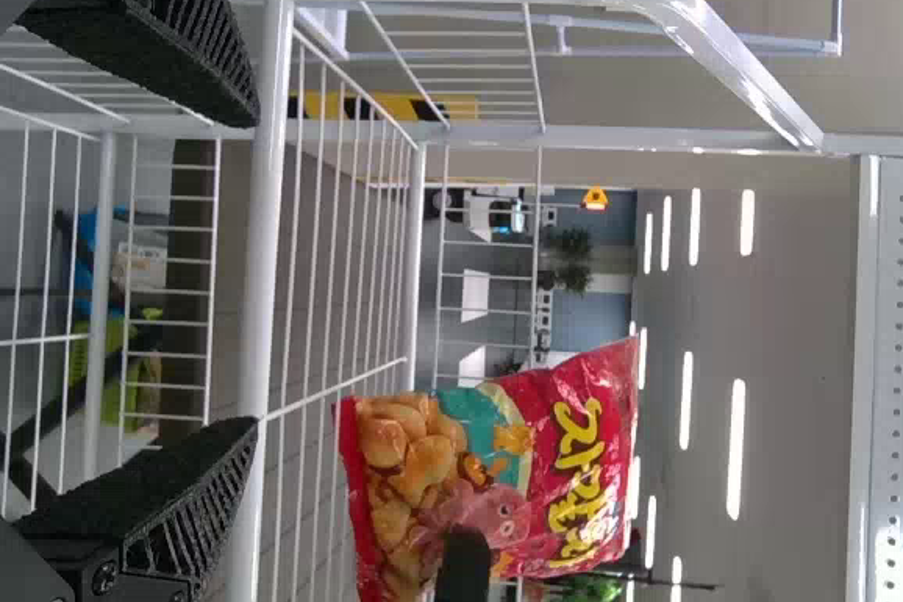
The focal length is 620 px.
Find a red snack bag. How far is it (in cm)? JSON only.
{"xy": [519, 457], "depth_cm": 39.3}
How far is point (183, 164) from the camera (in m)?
0.516
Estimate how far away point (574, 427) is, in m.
0.412
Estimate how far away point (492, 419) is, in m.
0.390
